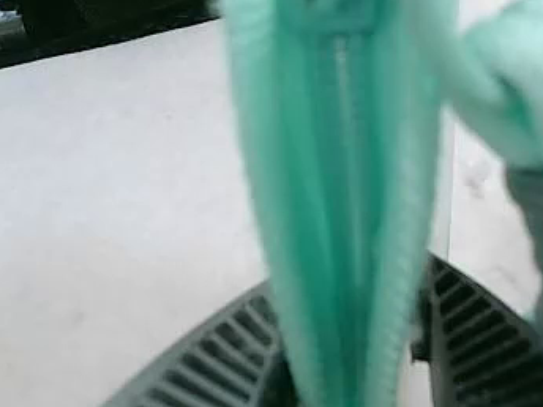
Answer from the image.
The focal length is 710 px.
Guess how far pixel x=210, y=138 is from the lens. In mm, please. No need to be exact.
around 364 millimetres
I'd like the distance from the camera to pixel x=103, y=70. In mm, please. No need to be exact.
around 426 millimetres
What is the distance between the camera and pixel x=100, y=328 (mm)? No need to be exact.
around 301 millimetres
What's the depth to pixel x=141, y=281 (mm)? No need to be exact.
around 312 millimetres
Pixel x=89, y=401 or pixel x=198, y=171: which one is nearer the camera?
pixel x=89, y=401
